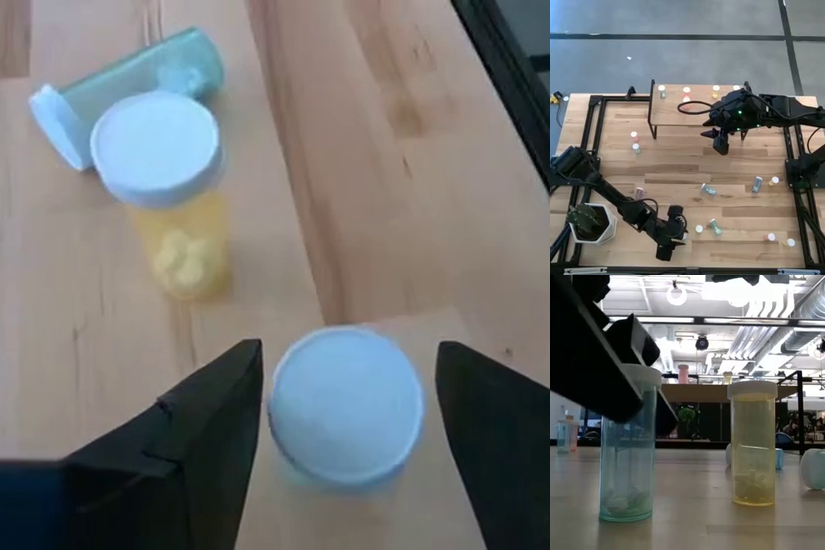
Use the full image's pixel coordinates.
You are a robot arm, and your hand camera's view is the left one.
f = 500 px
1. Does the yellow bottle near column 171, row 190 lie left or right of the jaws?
left
